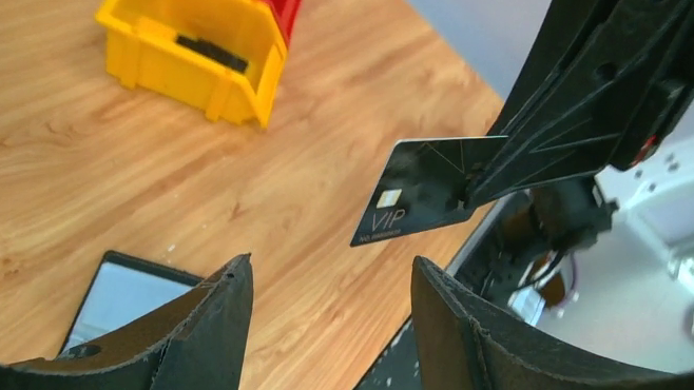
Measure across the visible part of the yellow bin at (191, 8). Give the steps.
True span ≈ 19.0 cm
Edges: (102, 4), (281, 74)
Span in the image = sqrt((281 - 102)^2 + (74 - 4)^2) = 192 px
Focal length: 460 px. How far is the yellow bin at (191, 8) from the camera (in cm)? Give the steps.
Depth = focal length * true span / span in the image = 460 * 19.0 / 192 = 45.5 cm
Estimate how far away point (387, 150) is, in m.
0.590
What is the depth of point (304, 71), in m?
0.588
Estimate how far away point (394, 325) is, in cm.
48.0
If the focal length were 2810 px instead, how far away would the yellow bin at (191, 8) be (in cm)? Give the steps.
Depth = focal length * true span / span in the image = 2810 * 19.0 / 192 = 278.1 cm
